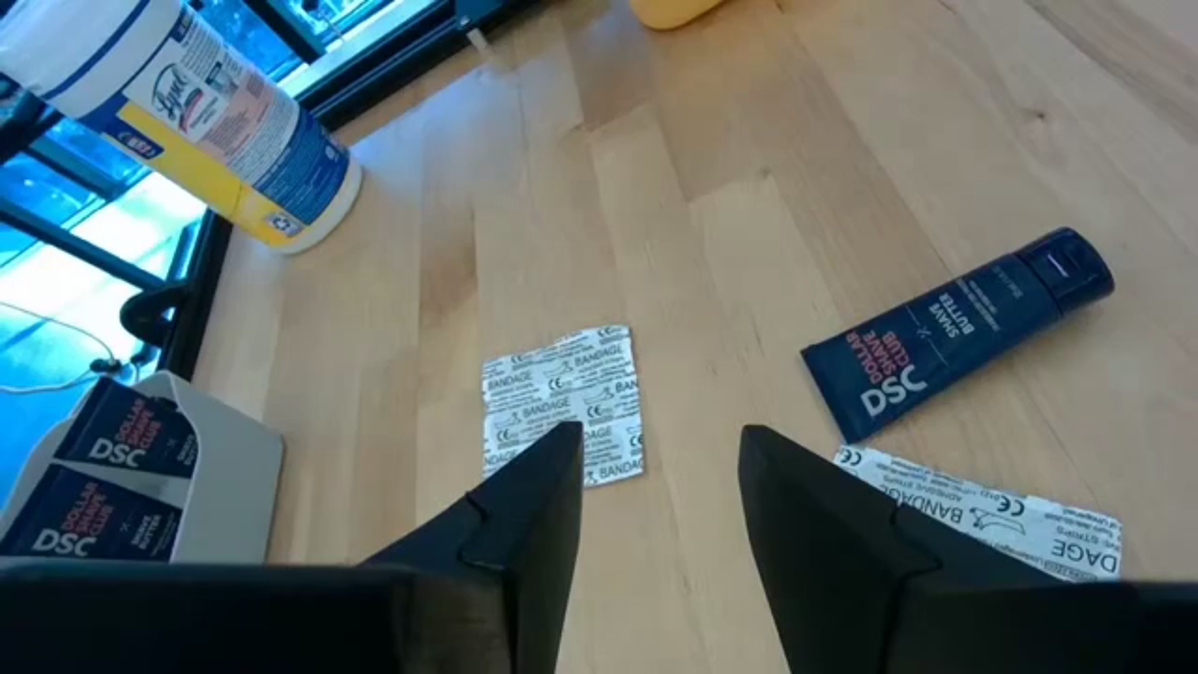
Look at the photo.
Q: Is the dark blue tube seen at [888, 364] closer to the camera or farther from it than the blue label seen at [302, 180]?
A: closer
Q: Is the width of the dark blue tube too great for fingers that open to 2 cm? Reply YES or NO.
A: YES
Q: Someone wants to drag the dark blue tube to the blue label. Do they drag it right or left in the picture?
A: left
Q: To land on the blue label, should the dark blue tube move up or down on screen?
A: up
